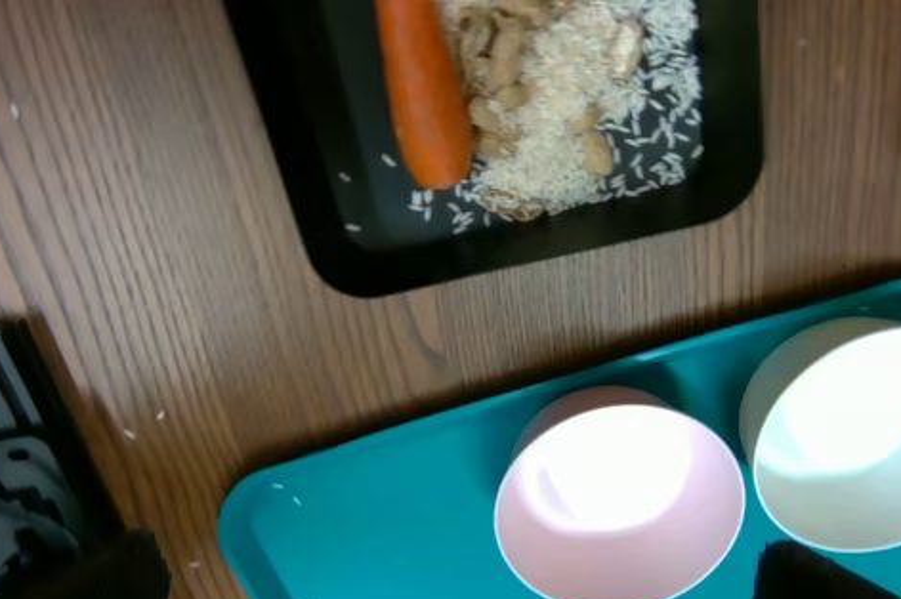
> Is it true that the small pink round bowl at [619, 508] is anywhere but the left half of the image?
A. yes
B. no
A
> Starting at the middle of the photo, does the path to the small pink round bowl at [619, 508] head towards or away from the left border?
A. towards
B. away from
B
